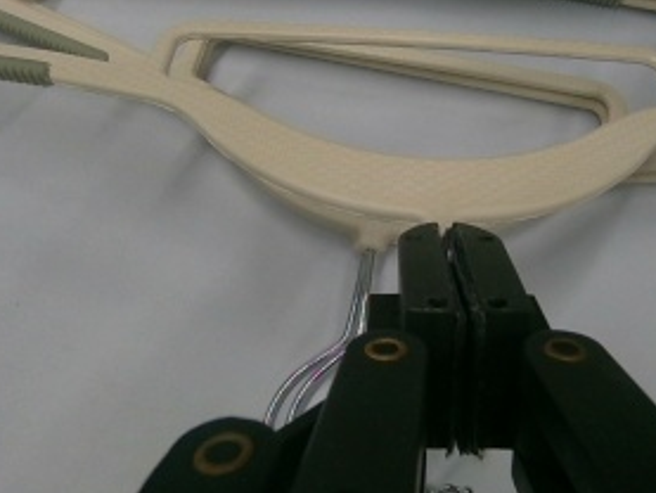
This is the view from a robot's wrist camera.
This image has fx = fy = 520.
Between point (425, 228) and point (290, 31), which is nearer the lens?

point (425, 228)

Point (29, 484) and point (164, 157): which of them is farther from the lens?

point (164, 157)

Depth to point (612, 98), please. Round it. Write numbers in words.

seventeen centimetres

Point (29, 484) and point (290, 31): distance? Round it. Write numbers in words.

sixteen centimetres

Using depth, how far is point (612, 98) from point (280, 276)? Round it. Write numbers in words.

thirteen centimetres

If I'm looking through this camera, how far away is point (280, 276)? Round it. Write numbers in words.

sixteen centimetres

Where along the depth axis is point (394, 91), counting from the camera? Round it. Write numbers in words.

eighteen centimetres

